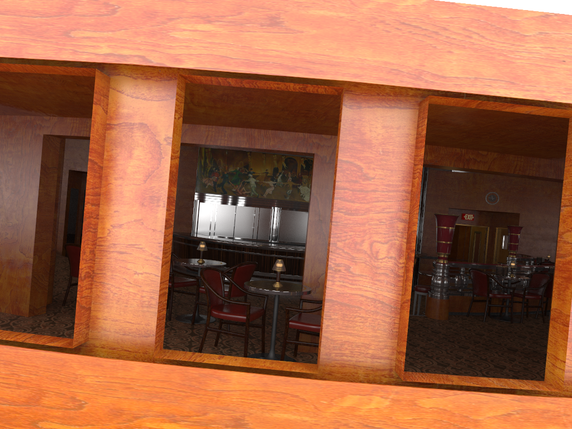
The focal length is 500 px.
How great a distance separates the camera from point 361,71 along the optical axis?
2.41 m

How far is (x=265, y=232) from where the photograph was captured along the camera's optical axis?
581 inches

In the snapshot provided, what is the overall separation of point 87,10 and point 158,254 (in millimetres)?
1283

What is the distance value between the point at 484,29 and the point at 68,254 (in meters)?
5.45

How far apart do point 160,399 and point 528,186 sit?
567 inches

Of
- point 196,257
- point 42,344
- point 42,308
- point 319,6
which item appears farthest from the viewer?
point 196,257

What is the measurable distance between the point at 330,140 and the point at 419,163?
2628 mm

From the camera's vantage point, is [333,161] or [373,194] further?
[333,161]

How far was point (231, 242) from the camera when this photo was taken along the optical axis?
39.0 feet

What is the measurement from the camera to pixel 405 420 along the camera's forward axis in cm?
244

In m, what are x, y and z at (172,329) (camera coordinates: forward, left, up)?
(5.58, 1.27, -1.21)

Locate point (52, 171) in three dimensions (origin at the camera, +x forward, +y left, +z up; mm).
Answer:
(5699, 2690, 571)

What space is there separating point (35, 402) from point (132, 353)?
513mm

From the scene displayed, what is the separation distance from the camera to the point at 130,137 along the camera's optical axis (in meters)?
2.68

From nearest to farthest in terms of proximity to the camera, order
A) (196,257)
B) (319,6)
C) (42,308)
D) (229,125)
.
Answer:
(319,6), (229,125), (42,308), (196,257)

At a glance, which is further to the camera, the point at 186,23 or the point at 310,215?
the point at 310,215

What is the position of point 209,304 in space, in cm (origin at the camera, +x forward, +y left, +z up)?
(466, 72, -78)

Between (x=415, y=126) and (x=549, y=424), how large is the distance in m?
1.65

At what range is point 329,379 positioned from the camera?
2.65 meters

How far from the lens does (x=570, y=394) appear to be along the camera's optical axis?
272cm

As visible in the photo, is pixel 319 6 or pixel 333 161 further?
pixel 333 161

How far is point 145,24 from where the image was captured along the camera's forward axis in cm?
244

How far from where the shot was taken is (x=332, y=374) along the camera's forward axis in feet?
8.68
